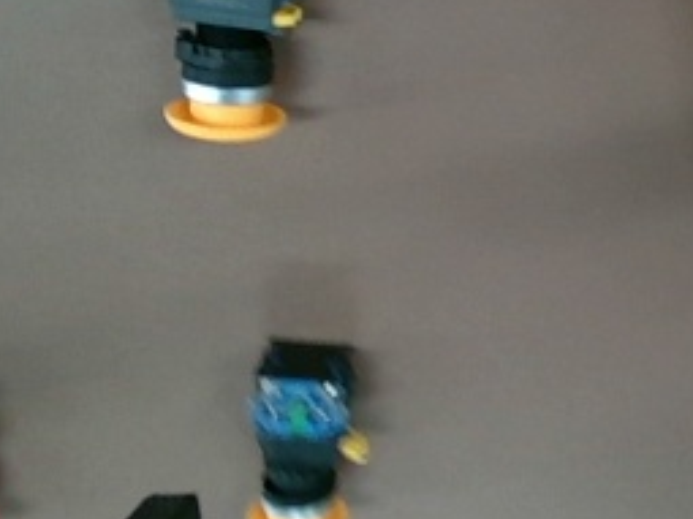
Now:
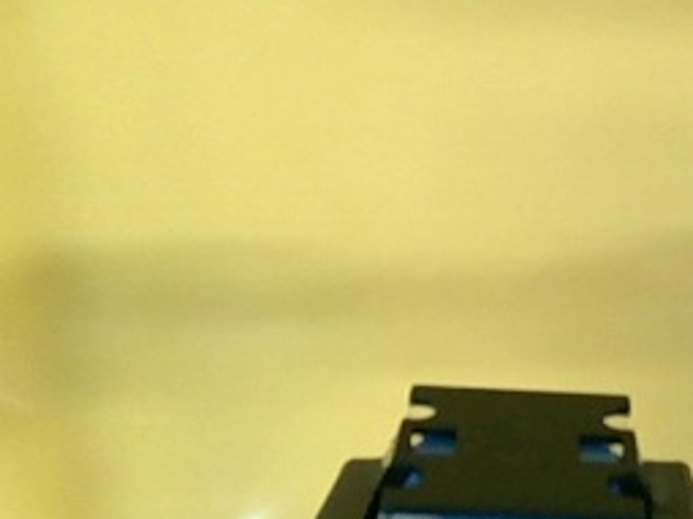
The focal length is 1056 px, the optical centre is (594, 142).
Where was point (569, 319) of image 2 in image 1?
out of view
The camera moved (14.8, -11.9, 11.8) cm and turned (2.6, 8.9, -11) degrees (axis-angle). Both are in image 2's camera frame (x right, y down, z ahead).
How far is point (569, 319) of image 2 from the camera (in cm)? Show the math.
Same point in image 1: out of view, so can't triangulate
Estimated depth ≈ 26.0 cm
